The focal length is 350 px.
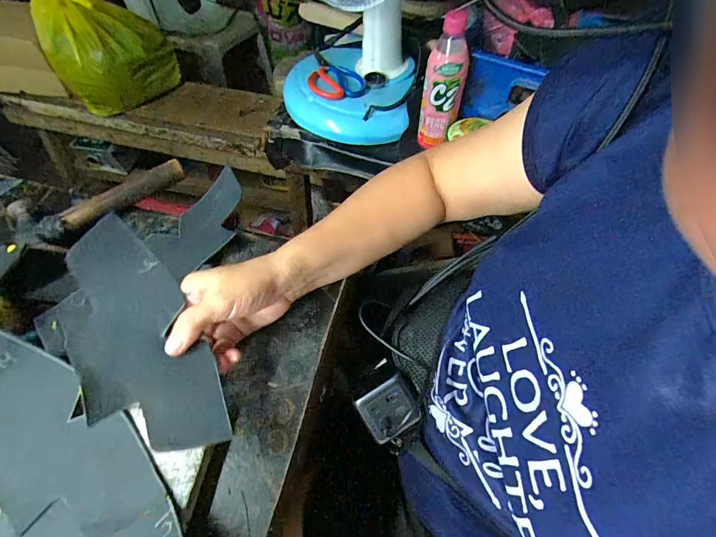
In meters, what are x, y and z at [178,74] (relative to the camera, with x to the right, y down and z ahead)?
(-0.534, -0.578, 1.036)

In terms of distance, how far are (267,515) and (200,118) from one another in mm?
1017

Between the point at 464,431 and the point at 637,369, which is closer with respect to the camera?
the point at 637,369

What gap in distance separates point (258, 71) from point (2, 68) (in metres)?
1.114

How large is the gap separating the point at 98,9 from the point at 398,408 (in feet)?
3.978

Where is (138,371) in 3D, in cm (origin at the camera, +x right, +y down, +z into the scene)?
(-16.5, 7.7, 26.2)

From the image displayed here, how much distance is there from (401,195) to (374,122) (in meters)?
0.318

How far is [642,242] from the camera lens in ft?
0.574

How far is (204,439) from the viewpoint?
23.7cm

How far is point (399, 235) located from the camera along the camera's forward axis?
37.1cm

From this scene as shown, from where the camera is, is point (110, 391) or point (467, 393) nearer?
point (110, 391)

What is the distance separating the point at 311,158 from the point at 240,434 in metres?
0.510

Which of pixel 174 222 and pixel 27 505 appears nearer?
pixel 27 505

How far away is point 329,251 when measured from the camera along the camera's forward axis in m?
0.332

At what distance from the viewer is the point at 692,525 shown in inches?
5.73

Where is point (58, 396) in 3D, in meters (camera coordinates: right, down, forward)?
(-0.236, 0.101, 0.275)

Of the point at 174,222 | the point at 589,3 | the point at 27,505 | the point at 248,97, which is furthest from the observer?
the point at 248,97

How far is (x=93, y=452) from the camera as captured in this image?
0.262m

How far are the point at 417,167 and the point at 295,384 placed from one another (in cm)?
24.9

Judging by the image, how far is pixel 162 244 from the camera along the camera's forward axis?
0.392 meters

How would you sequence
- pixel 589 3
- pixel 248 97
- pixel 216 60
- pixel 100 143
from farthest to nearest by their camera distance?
pixel 216 60, pixel 100 143, pixel 248 97, pixel 589 3

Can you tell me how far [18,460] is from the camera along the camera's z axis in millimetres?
253

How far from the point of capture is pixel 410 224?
0.370 meters
